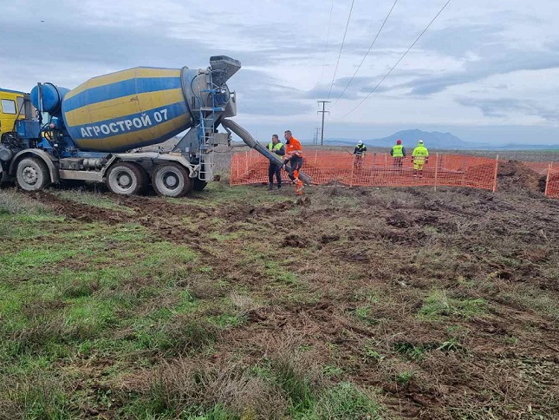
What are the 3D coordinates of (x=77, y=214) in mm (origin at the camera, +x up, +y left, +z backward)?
(-98, 4162, -8939)

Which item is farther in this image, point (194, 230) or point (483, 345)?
point (194, 230)

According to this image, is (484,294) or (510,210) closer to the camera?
(484,294)

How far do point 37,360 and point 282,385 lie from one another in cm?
185

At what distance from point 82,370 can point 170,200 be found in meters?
8.49

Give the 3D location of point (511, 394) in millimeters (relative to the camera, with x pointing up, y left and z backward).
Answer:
(-1264, -1595, -2964)

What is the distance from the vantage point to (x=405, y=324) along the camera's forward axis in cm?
400

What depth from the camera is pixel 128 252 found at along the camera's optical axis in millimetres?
6369

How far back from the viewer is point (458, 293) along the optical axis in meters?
4.87

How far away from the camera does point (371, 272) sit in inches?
220

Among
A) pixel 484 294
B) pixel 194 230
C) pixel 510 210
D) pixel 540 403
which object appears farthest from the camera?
pixel 510 210

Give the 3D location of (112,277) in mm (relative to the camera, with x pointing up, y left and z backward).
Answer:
(-792, 1973, -5114)

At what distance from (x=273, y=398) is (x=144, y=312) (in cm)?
186

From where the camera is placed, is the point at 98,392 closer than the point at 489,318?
Yes

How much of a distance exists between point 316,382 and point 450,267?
3.54m

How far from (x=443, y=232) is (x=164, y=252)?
16.4 ft

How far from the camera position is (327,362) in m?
3.35

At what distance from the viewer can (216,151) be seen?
40.7ft

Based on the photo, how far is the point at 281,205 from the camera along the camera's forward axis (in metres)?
10.7

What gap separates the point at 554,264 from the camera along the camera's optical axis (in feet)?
20.2

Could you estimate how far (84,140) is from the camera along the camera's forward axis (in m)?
12.1

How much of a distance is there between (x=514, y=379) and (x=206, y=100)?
9940 millimetres

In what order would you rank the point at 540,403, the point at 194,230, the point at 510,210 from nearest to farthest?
1. the point at 540,403
2. the point at 194,230
3. the point at 510,210
